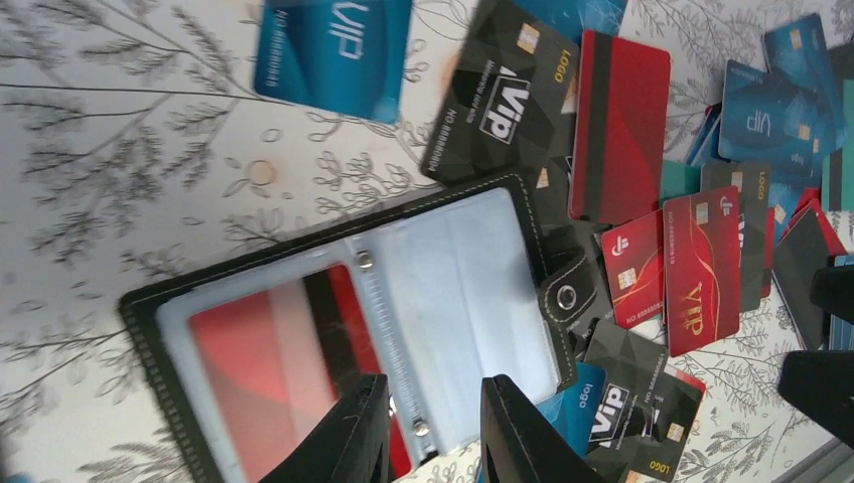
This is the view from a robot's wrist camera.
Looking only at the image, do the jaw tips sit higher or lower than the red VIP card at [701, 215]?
lower
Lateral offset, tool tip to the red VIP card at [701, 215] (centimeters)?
13.9 centimeters right
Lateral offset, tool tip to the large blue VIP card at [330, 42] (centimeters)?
3.9 centimeters left
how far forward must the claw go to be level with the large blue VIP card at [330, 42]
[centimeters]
10.3 centimeters
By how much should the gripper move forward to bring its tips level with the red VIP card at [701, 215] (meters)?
0.141 meters
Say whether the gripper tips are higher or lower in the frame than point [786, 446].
higher
